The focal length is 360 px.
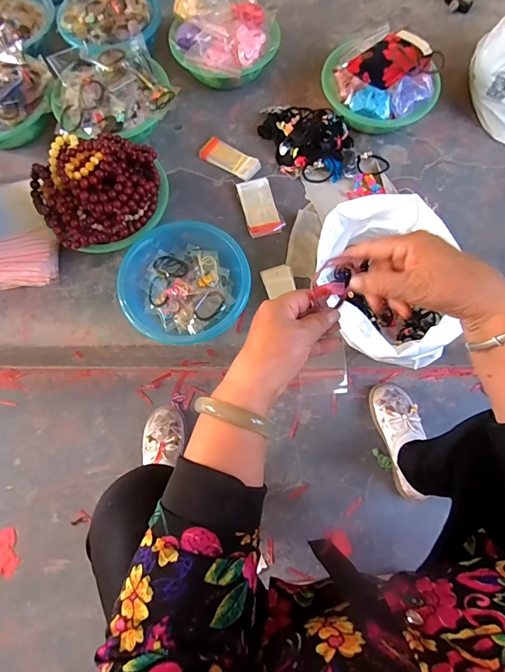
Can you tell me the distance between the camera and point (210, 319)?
65.8 centimetres

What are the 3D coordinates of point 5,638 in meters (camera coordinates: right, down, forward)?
(-0.485, 0.594, 0.709)

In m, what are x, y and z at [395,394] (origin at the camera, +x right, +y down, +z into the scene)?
(0.310, 0.127, 0.785)

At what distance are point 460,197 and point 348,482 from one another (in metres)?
0.65

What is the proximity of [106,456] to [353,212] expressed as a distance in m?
0.71

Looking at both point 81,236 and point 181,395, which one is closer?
point 81,236

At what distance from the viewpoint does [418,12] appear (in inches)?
36.38

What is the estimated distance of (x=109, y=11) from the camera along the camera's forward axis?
2.600 feet

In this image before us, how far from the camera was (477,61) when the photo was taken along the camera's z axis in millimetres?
788

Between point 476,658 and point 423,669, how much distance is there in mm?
36

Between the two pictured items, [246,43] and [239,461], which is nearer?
[239,461]

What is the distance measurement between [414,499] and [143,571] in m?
0.65

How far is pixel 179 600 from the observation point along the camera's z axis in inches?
9.76

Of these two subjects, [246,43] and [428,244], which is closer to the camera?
[428,244]

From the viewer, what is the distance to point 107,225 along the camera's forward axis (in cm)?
64.0

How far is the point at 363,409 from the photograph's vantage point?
0.82 m

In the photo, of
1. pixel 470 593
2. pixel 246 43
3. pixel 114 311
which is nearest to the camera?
pixel 470 593

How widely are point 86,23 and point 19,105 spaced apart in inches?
9.53

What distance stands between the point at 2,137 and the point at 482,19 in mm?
1185

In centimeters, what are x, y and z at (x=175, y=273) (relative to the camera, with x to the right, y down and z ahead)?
(-14.3, -11.7, 67.3)

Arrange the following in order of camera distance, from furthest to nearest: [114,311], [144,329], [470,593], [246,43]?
[246,43] → [114,311] → [144,329] → [470,593]

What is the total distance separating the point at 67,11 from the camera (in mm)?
805

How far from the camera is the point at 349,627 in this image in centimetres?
25.5
